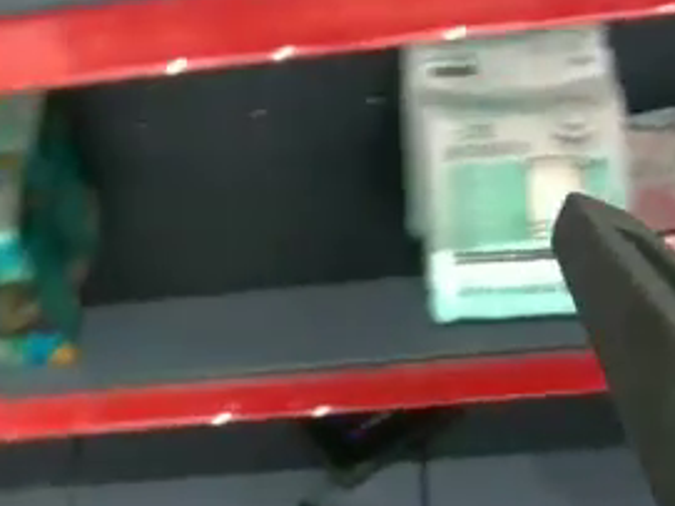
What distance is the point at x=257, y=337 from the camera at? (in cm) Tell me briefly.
I'd estimate 73.1 cm.
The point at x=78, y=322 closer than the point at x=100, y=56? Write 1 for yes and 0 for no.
0
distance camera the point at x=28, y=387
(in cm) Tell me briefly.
68.2 cm from the camera.
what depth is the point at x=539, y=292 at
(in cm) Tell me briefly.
It's roughly 74.9 cm from the lens.
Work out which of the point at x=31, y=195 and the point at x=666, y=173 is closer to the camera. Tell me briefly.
The point at x=31, y=195 is nearer.
